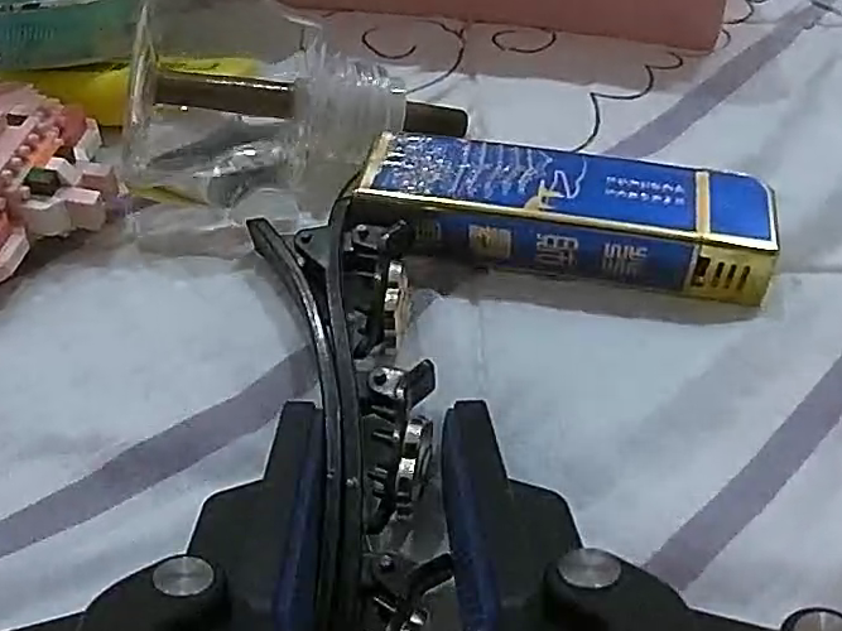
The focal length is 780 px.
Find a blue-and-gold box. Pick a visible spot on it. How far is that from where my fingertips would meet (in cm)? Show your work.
Where the fingertips would meet: at (385, 449), depth ≈ 12.9 cm
Blue-and-gold box: at (693, 231), depth ≈ 12.8 cm
Forward = object depth - fingertip depth = 12.8 - 12.9 = -0.1 cm
Right of the fingertips ≈ 5.4 cm
Down from the fingertips ≈ -3.7 cm
Straight-line distance = √(forward² + right² + down²) = √((-0.1)² + 5.4² + (-3.7)²) = 6.5 cm
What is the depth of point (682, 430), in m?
0.117
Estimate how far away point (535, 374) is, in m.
0.127
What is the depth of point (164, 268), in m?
0.149
